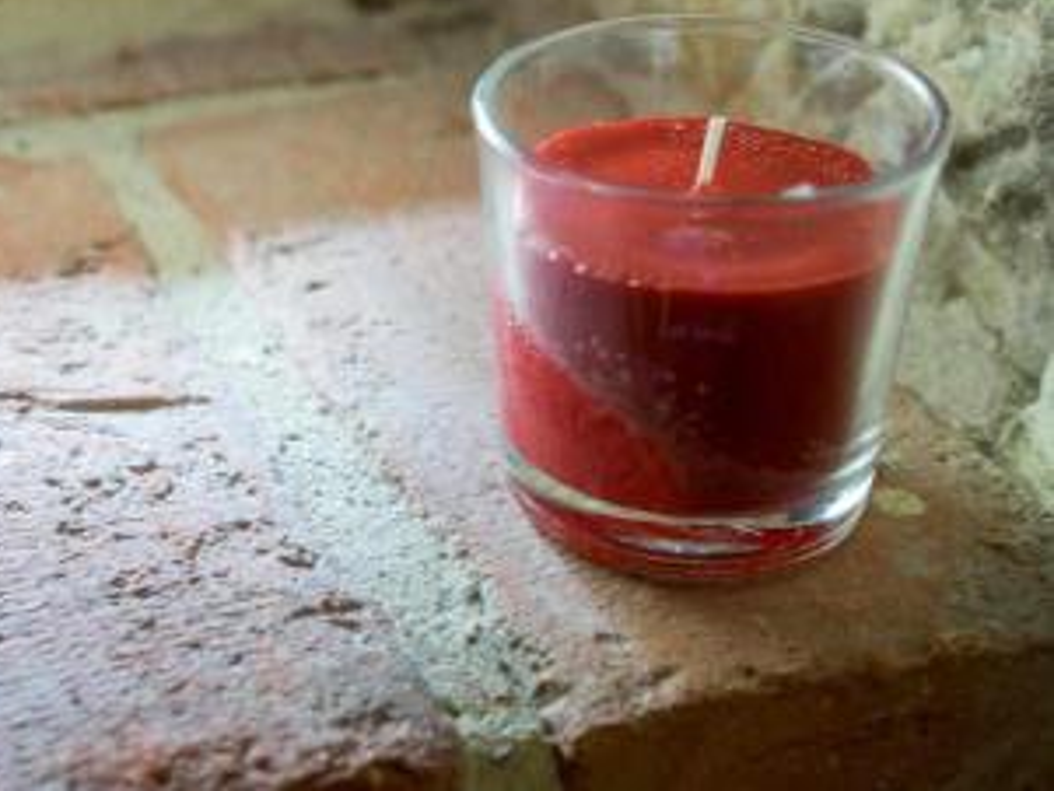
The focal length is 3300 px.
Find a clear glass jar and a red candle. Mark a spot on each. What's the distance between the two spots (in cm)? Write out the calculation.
Clear glass jar: at (698, 278), depth ≈ 50.2 cm
Red candle: at (691, 316), depth ≈ 50.3 cm
Offset across the image ≈ 0.6 cm
Depth offset = 50.3 − 50.2 = 0.1 cm
Total distance = √(offset across the image² + depth offset²) = √(0.6² + 0.1²) = 0.6 cm
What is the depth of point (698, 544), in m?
0.524
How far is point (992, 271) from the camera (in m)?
0.556
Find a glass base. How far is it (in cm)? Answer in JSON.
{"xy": [688, 533], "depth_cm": 52.3}
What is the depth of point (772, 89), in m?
0.596
